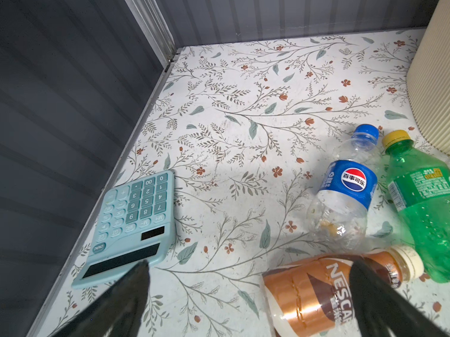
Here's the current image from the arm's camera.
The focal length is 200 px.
Query: The arm sets a ruler down so it separates the Pepsi bottle near [336, 219] from the calculator. Which side of the ruler is the calculator on in the image, right or left?
Result: Left
Query: Suppose the brown bottle near [306, 287] is centered in the frame; which way should the camera turn to center the calculator instead, right or left?
Result: Left
Query: After rotating the image 180 degrees, would the calculator be shown higher than the brown bottle near [306, 287]?
Result: No
Query: Seen from the wrist camera, if the arm fetches the Pepsi bottle near [336, 219] and brings it back to the gripper's starting point, is the trip back a move to the left?
Result: Yes
Query: Zoomed in at the bottom of this image and scrolling up, which of the brown bottle near [306, 287] or the calculator comes into view first?
Result: The brown bottle
Query: If you covered the half of the photo that does show the brown bottle near [306, 287], which half would stay visible, right or left?
Result: Left
